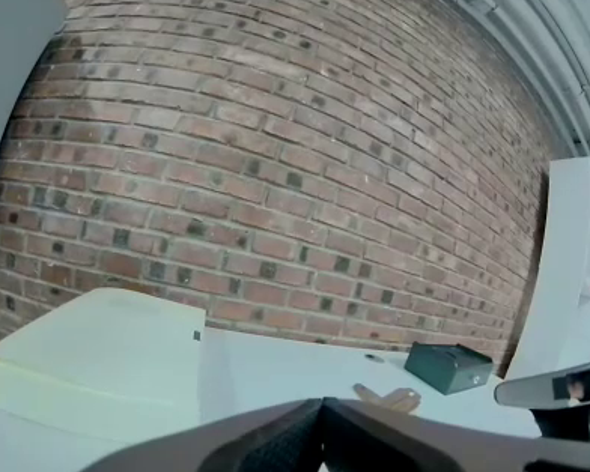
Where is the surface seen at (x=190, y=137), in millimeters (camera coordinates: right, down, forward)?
(-252, -245, 536)

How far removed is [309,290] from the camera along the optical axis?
0.590 metres

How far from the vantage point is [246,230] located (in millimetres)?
560

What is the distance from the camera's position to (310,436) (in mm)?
74

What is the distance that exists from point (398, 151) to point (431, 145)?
158mm

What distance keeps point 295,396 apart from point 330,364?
17.0cm

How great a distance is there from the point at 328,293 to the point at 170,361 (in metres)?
0.450

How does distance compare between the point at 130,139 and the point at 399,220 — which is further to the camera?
the point at 399,220

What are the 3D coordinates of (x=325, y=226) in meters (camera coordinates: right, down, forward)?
(0.081, -0.027, 0.608)

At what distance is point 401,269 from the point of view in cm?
66.3

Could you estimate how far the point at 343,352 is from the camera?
21.39 inches

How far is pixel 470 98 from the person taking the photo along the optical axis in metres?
0.782

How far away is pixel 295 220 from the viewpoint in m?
0.589

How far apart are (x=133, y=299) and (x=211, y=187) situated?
0.302 m

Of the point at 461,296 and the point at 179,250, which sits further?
the point at 461,296

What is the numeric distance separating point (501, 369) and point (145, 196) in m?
1.783

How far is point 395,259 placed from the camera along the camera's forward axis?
659 millimetres

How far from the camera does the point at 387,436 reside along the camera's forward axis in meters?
0.051

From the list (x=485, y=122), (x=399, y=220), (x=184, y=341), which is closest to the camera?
(x=184, y=341)

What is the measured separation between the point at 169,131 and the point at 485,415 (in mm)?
971

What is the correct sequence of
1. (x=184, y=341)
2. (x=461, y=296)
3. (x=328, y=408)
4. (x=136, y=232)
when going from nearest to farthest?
(x=328, y=408), (x=184, y=341), (x=136, y=232), (x=461, y=296)

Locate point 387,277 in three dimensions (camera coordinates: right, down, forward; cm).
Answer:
(28.3, 12.0, 65.0)

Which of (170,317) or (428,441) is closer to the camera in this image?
(428,441)
